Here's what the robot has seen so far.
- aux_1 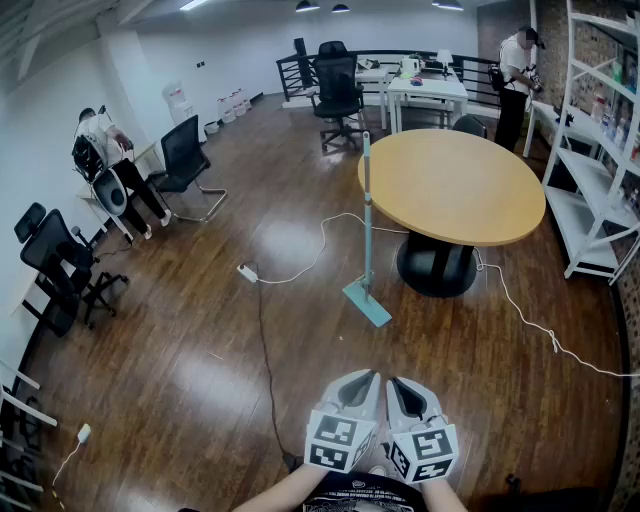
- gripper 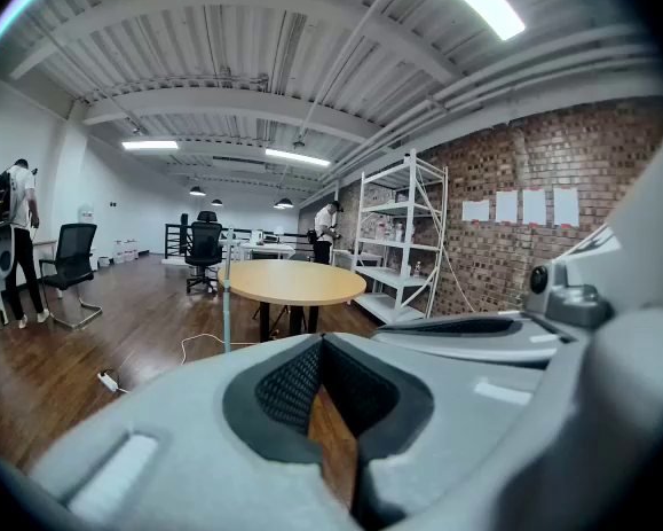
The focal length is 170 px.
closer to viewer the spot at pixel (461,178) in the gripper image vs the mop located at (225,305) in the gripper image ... mop located at (225,305) in the gripper image
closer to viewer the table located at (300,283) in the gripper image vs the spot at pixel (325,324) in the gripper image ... table located at (300,283) in the gripper image
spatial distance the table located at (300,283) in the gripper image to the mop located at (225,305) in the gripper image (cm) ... 40
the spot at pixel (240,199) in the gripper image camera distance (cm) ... 484
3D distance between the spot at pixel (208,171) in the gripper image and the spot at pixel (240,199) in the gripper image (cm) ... 134
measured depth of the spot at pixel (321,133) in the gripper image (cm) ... 261
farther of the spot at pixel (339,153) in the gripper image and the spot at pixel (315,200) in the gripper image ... spot at pixel (315,200) in the gripper image
